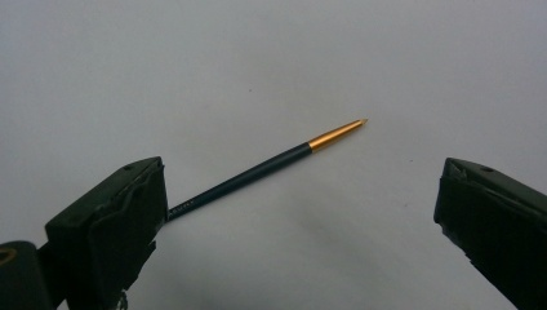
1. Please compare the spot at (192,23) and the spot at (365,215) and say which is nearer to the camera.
In the depth comparison of the spot at (192,23) and the spot at (365,215), the closer one is the spot at (365,215).
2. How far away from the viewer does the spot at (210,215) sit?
From where the picture was taken, the spot at (210,215) is about 0.158 m away.
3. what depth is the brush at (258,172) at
Looking through the camera, the brush at (258,172) is about 0.163 m away.
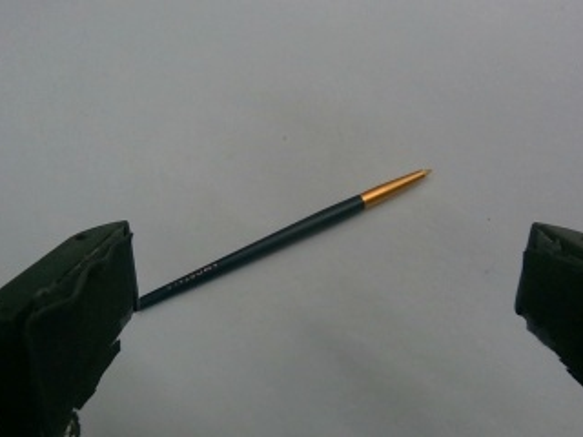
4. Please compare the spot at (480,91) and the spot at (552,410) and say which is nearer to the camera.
In the depth comparison of the spot at (480,91) and the spot at (552,410), the closer one is the spot at (552,410).
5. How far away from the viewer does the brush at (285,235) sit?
From where the picture was taken, the brush at (285,235) is about 0.182 m away.
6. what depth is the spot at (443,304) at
Looking through the camera, the spot at (443,304) is about 0.170 m away.
